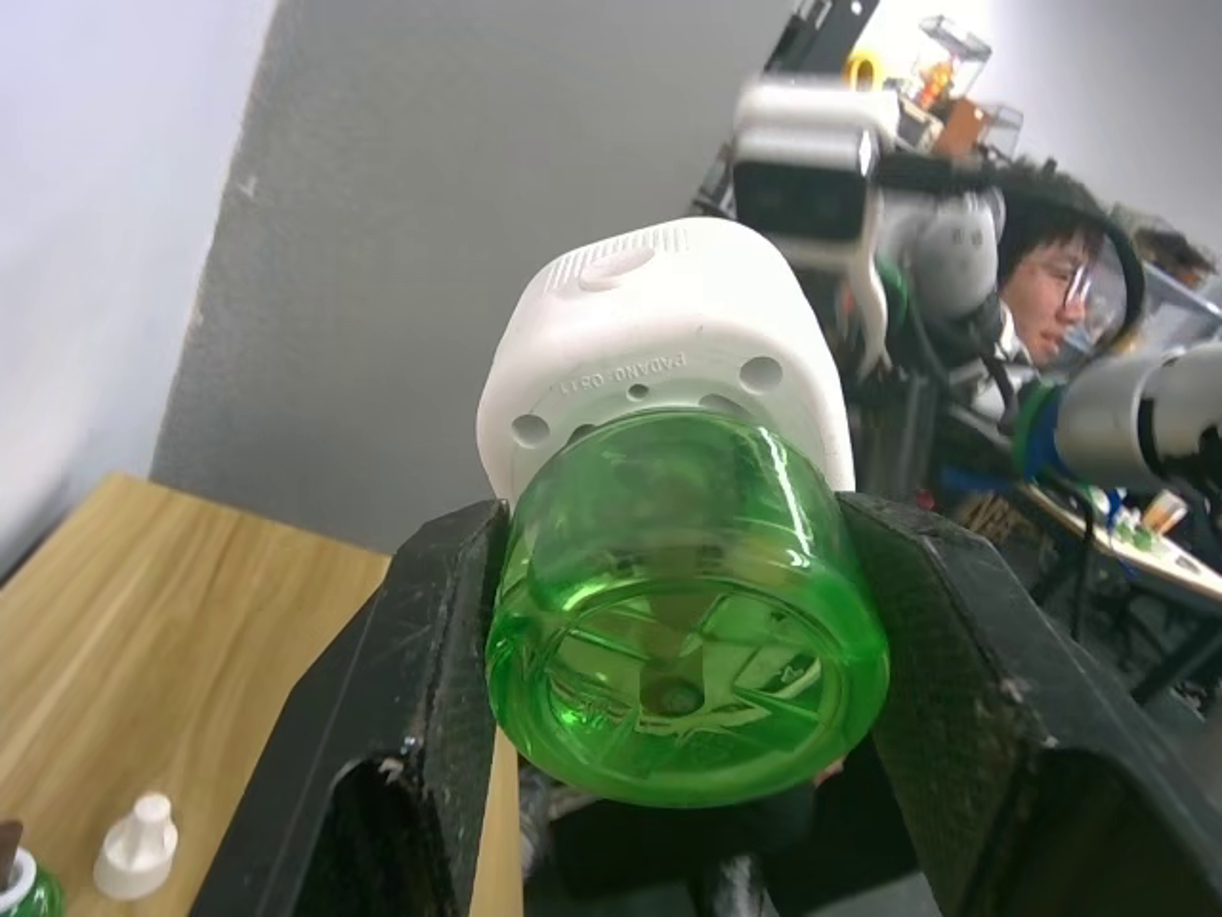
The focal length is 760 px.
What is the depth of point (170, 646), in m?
0.38
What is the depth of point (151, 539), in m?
0.43
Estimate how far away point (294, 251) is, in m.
0.61
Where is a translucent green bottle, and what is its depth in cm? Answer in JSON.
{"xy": [690, 644], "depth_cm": 8.0}
